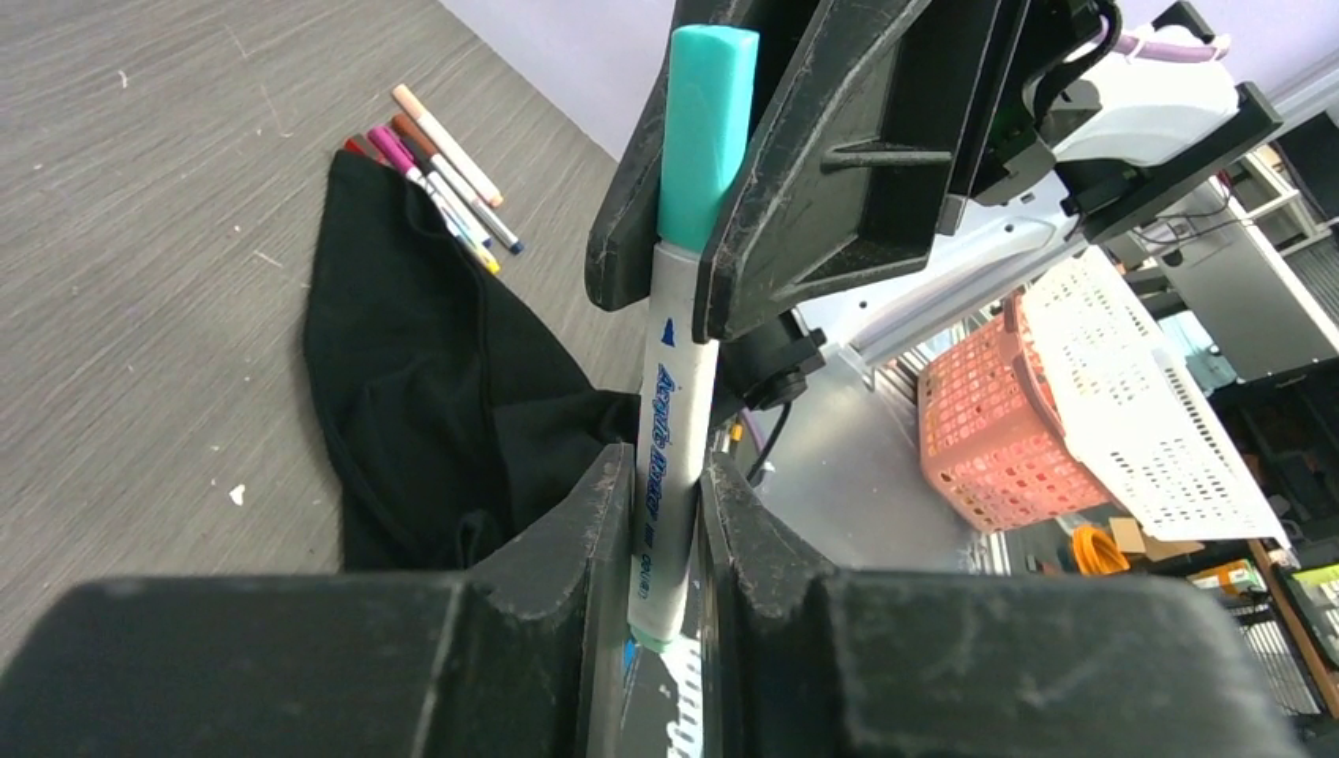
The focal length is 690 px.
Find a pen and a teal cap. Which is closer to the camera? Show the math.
Pen: at (401, 125), depth ≈ 53.6 cm
Teal cap: at (712, 51), depth ≈ 8.8 cm
Compare the depths: 8.8 < 53.6
Closer to the camera: teal cap
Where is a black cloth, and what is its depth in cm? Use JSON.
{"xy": [466, 419], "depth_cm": 42.7}
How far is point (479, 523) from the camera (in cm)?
33.8
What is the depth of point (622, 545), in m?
0.101
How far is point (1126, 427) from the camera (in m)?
0.697
